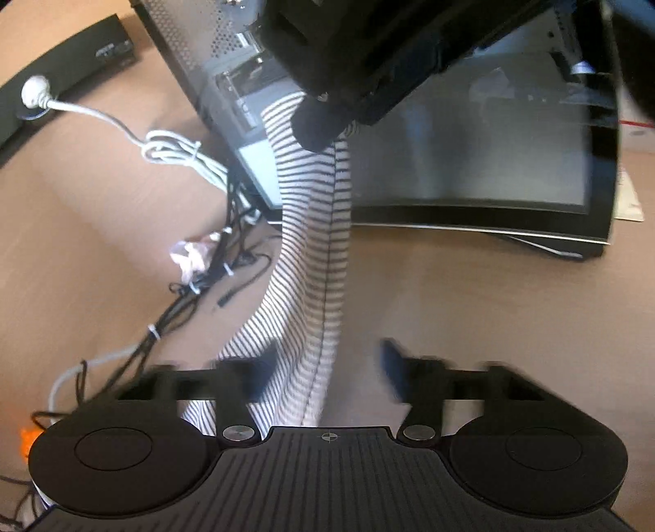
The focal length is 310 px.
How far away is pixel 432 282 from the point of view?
0.219 metres

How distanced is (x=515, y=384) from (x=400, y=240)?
0.662ft

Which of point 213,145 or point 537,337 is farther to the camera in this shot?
point 213,145

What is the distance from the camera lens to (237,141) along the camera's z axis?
0.306 meters

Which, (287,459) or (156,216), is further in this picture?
(156,216)

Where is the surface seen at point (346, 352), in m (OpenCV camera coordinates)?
(0.013, 0.057, 0.209)

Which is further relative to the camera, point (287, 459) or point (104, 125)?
point (104, 125)

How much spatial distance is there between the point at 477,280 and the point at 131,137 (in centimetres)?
39.0

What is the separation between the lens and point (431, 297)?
0.210m

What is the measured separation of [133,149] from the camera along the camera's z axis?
294mm

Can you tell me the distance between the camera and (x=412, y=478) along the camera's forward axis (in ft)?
0.152

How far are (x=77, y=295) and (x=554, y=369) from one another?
445 millimetres

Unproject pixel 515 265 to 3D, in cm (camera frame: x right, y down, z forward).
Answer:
(13.6, -0.4, 19.3)

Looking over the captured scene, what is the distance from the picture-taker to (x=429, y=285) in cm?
21.9

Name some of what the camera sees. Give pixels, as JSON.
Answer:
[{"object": "striped garment", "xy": [311, 262]}]

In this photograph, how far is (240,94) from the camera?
27.9 cm

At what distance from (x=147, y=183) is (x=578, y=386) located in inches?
17.49

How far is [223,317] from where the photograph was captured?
30.4 centimetres
